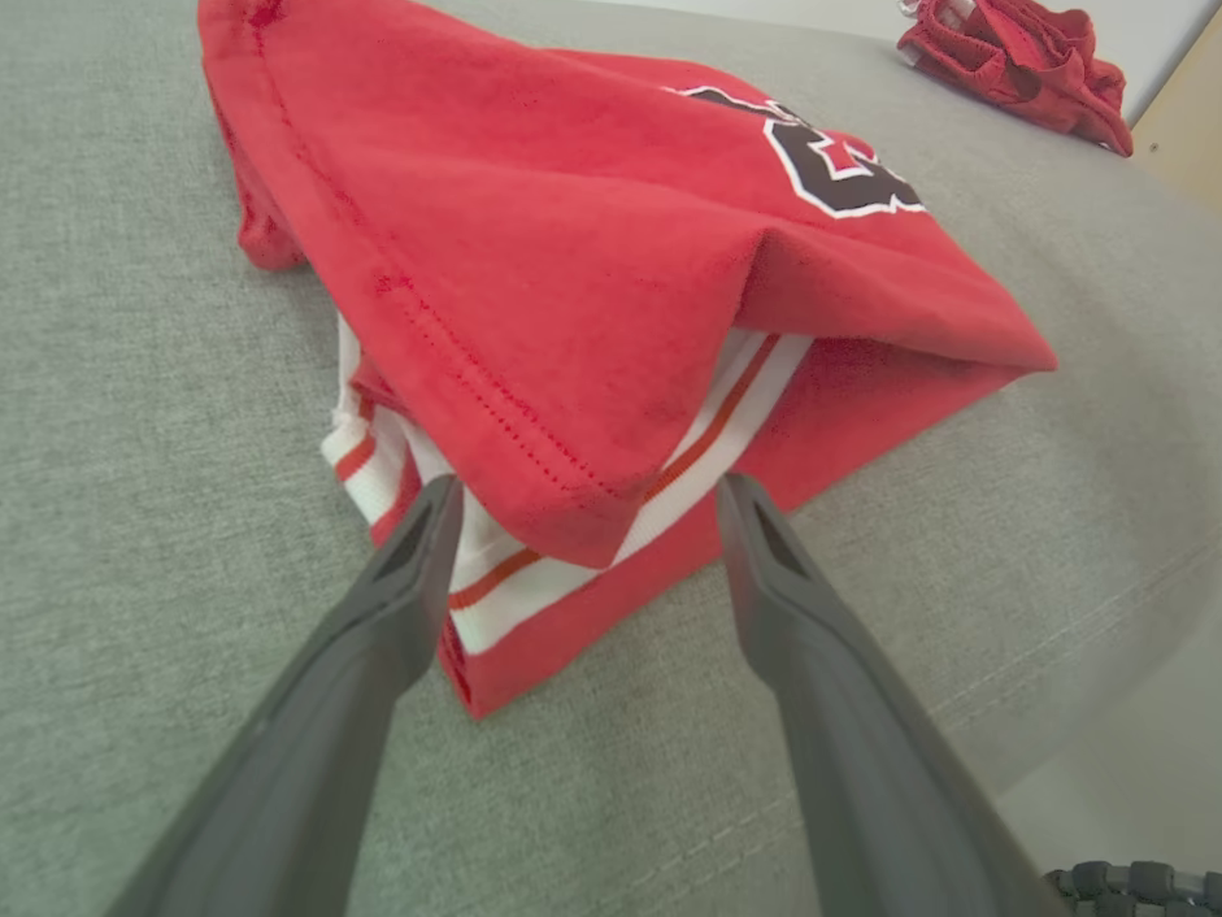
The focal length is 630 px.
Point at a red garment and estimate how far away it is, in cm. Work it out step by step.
Location: (988, 42)
Opposite edges: (916, 17), (1123, 90)
Span in pixels = √((1123 - 916)² + (90 - 17)²) = 219 px
Physical span ≈ 15.0 cm
Distance from the camera = focal length · physical span / span in pixels = 630 · 15.0 / 219 = 43.2 cm
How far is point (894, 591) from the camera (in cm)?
16.1
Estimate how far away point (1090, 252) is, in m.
0.29
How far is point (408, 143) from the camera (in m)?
0.16
